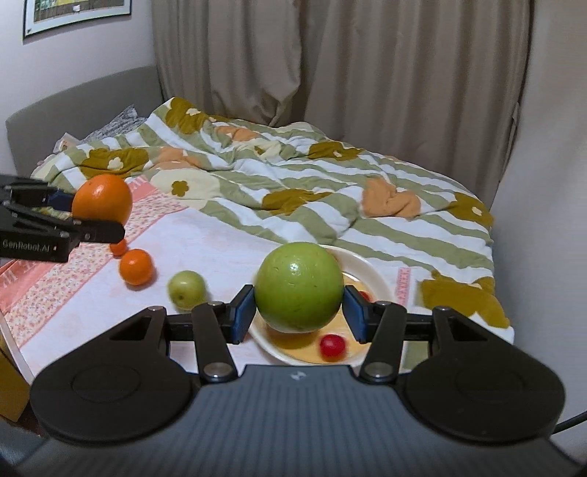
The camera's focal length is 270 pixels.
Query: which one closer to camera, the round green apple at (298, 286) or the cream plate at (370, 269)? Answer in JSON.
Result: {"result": "round green apple"}
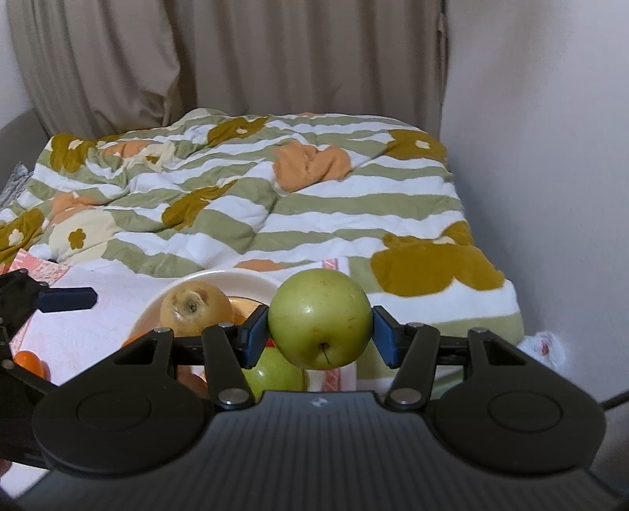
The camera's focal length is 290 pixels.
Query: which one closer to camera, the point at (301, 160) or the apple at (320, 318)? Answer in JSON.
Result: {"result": "apple at (320, 318)"}
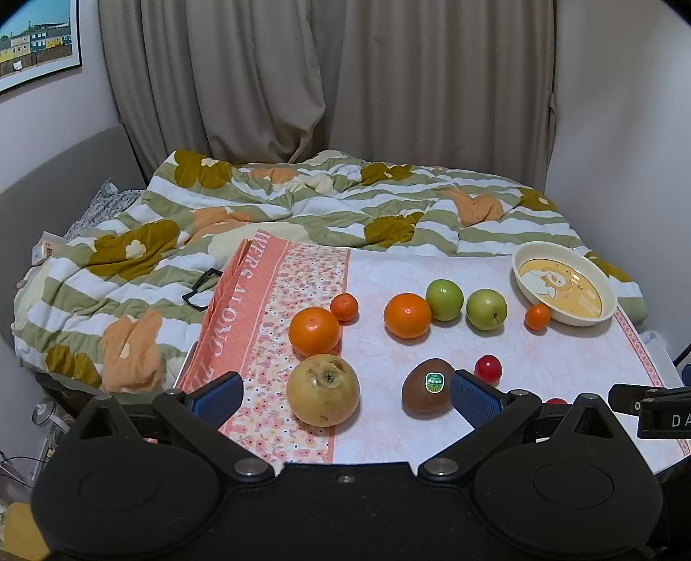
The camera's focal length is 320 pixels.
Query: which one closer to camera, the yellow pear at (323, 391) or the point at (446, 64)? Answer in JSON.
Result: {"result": "yellow pear at (323, 391)"}
